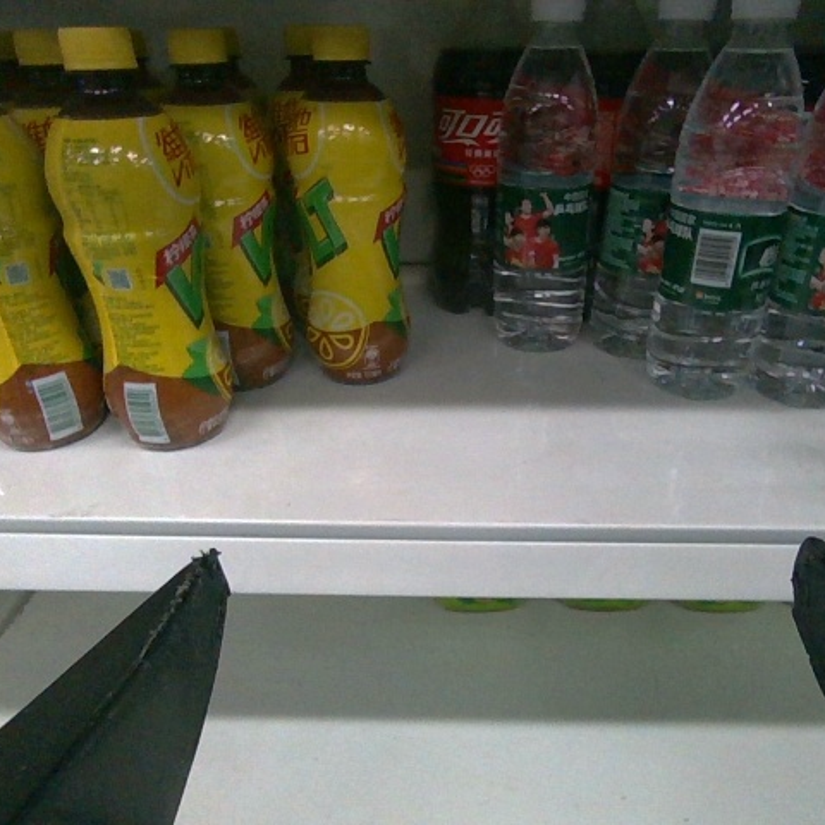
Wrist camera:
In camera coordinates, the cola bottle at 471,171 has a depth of 48.9 centimetres.
